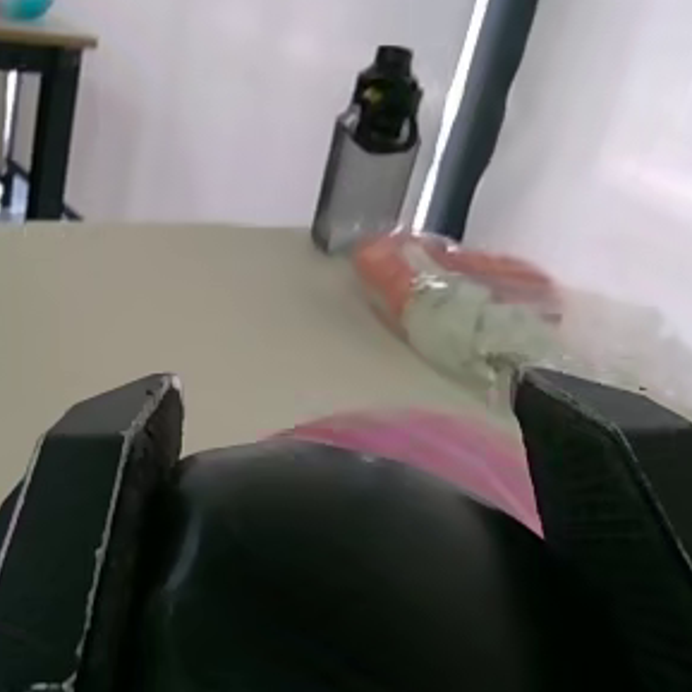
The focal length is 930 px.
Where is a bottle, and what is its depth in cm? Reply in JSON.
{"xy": [367, 149], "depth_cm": 91.7}
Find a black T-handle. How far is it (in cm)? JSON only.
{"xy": [314, 664], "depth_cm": 6.3}
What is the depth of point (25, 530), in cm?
6.7
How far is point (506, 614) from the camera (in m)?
0.07
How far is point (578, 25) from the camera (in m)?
1.01
